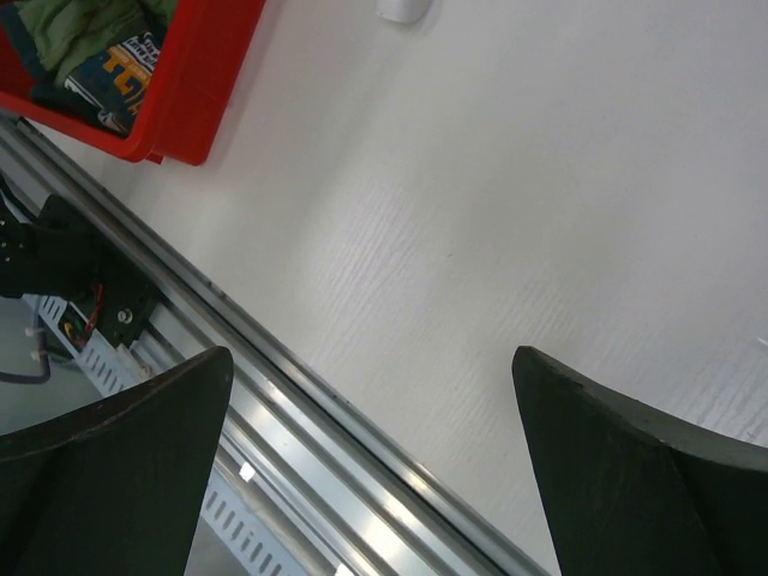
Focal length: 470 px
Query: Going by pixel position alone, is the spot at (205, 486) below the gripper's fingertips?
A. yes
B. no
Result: A
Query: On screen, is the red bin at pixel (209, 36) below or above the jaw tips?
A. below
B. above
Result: B
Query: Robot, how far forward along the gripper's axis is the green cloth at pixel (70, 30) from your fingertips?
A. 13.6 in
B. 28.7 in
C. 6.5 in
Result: A
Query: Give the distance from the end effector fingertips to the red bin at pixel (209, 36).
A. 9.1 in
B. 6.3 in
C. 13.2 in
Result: C
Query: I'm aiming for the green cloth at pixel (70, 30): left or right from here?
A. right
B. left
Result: B
